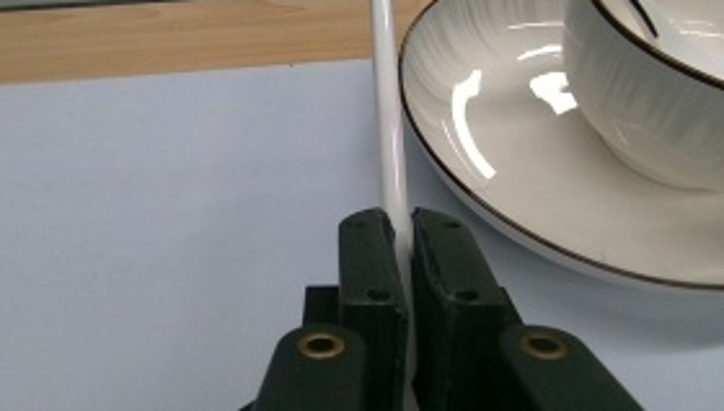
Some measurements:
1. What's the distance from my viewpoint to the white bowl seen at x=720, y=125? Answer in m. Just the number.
0.162
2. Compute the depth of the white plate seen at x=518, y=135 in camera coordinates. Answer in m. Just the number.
0.233
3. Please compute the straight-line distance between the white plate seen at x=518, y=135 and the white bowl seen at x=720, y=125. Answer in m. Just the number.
0.081
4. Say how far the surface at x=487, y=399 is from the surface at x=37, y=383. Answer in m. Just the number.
0.148
